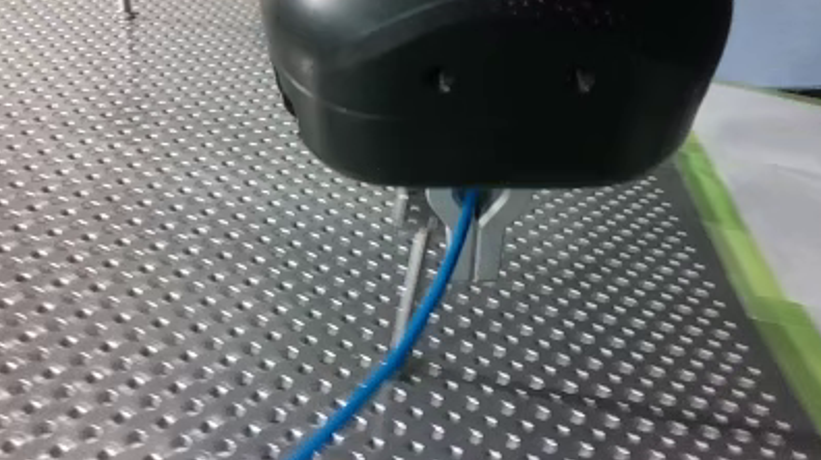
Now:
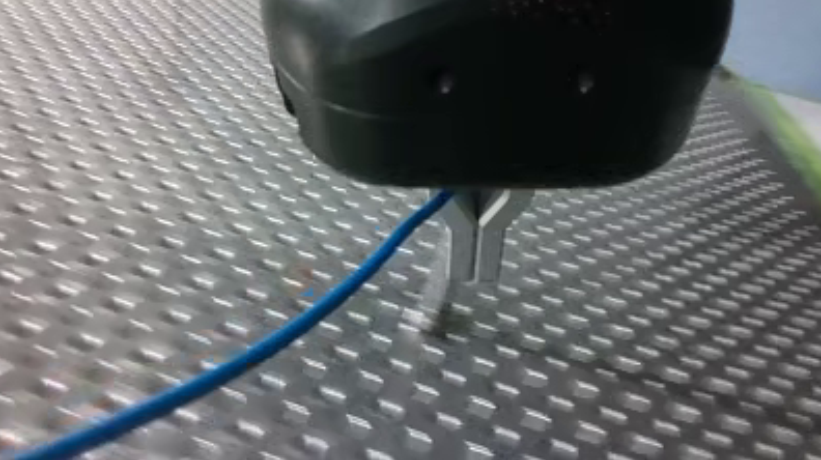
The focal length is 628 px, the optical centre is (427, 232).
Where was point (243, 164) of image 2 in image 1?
[235, 242]
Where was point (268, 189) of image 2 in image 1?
[258, 264]
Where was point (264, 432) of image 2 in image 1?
out of view
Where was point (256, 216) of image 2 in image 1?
[253, 292]
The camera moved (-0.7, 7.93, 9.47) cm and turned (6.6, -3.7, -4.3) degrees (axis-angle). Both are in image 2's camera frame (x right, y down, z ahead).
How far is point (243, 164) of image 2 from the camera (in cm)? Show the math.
Same point in image 1: (235, 242)
Lens distortion: small
With the camera's turn undone = (235, 242) rotated by (-6.6, 3.7, 4.3) degrees = (274, 301)
Parallax in y = 301 - 164 = 137 px
Pixels from centre = 301 - 232 = 69 px
Depth = (focal length × move down - pixels from centre × move ahead) / parallax = (628 × 7.93 - 69 × 9.47) / 137 = (4980.04 - 653.43) / 137 = 4326.61 / 137 = 31.6 cm
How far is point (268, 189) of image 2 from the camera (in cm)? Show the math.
Same point in image 1: (258, 264)
Lens distortion: small
With the camera's turn undone = (258, 264) rotated by (-6.6, 3.7, 4.3) degrees = (295, 325)
Parallax in y = 325 - 189 = 136 px
Pixels from centre = 325 - 232 = 93 px
Depth = (focal length × move down - pixels from centre × move ahead) / parallax = (628 × 7.93 - 93 × 9.47) / 136 = (4980.04 - 880.71) / 136 = 4099.33 / 136 = 30.1 cm
